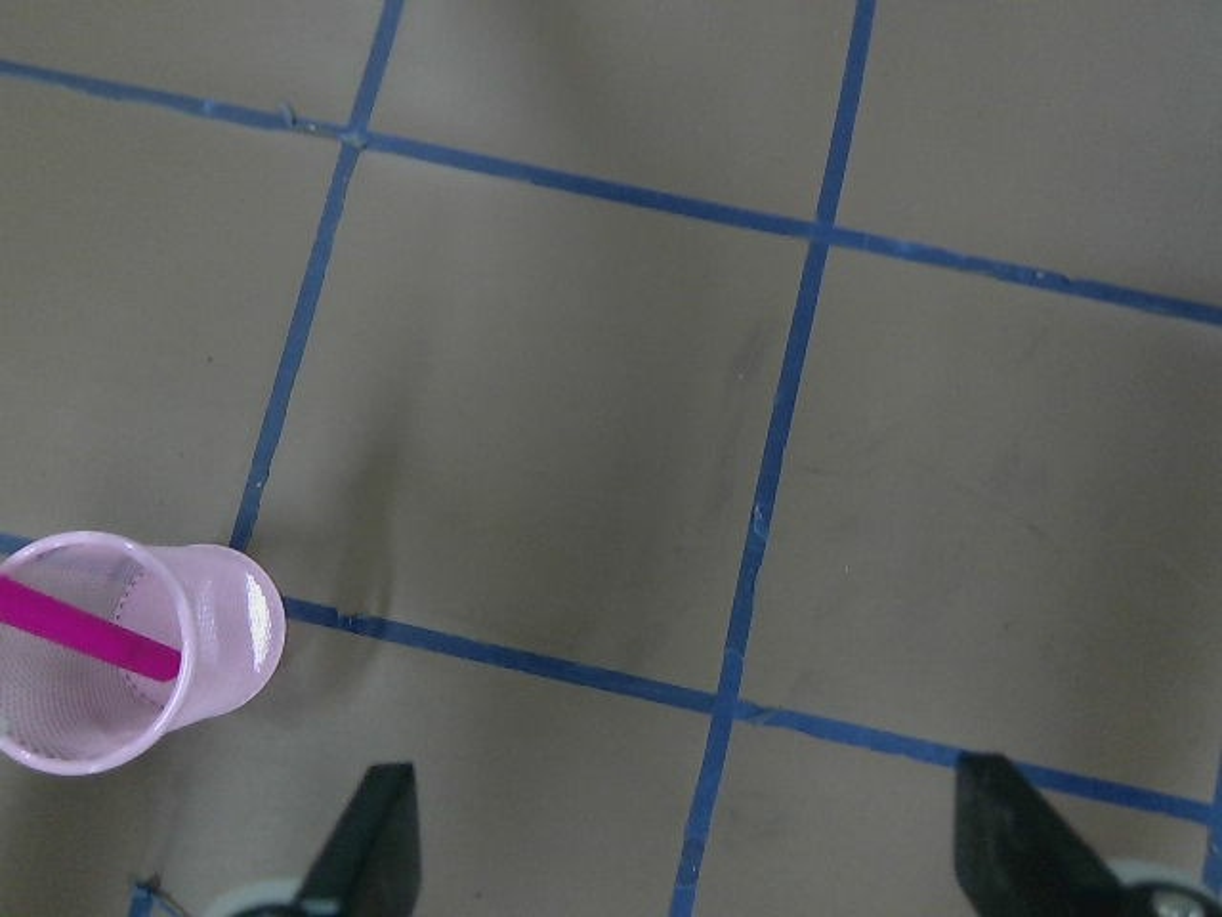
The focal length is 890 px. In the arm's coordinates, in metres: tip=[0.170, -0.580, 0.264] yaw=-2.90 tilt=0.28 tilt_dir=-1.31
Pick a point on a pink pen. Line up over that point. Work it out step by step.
Pink pen: pixel (86, 633)
Spot straight below the gripper: (648, 673)
Error right in the image ~ -0.222 m
Error up in the image ~ 0.025 m
Image right, in the arm's axes = (cos(yaw), sin(yaw)) = (cos(-2.90), sin(-2.90)) = (-0.971, -0.239)
Image up, in the arm's axes = (-sin(yaw), cos(yaw)) = (0.239, -0.971)
Move = error right * image right + error up * image up = -0.222 * (-0.971, -0.239) + 0.025 * (0.239, -0.971) = (0.222, 0.029) m
Goal = tip + move = (0.170, -0.580) + (0.222, 0.029) = (0.392, -0.551) m
Distance to move = sqrt(0.222**2 + 0.029**2) = 0.224 m
Lined up before the move (within 0.02 m)? 0.224 >= 0.02, so no
